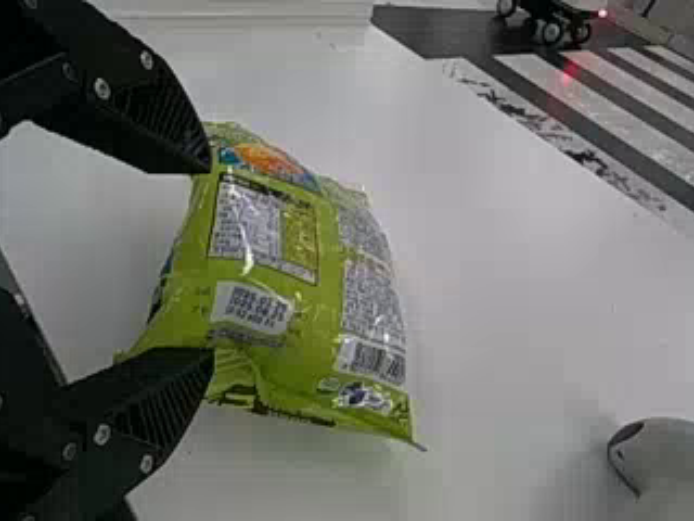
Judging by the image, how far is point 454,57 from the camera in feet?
10.067

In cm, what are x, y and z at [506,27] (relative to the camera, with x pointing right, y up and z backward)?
(136.5, 199.7, -393.3)

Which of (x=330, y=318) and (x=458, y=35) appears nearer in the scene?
(x=330, y=318)

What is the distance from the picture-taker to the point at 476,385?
31.0 cm

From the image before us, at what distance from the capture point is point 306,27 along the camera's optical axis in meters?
0.701

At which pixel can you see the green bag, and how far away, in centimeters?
(285, 283), 23.4 centimeters

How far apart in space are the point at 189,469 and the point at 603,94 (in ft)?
12.763

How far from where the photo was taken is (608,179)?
2.345 m

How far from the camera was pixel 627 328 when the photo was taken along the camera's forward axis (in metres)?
0.387

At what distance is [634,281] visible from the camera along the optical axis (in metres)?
0.440

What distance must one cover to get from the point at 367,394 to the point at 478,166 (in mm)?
367

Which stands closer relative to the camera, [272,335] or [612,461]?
[272,335]

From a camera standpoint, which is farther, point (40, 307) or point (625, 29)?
point (625, 29)

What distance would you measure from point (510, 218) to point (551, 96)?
3.006 m

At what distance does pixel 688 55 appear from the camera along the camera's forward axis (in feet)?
17.220

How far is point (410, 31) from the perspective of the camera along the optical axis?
323.3 centimetres

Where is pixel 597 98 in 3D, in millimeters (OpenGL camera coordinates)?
(1767, 1141, -3208)

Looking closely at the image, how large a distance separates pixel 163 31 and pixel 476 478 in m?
0.579
